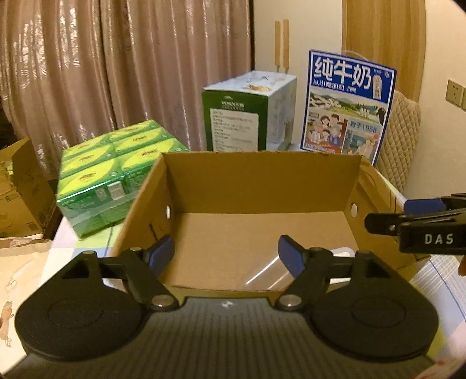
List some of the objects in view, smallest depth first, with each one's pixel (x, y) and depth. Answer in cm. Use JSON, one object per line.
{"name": "clear plastic object", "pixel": [273, 275], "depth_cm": 29.3}
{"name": "green tissue pack", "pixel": [101, 177], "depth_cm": 33.7}
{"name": "green and white box", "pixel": [253, 110], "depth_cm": 34.4}
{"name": "open brown cardboard box", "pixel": [223, 213], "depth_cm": 39.5}
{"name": "blue milk carton sign", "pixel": [349, 99], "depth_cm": 44.4}
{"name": "beige quilted chair", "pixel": [394, 161], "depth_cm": 65.6}
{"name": "pink curtain", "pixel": [72, 72], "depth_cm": 94.4}

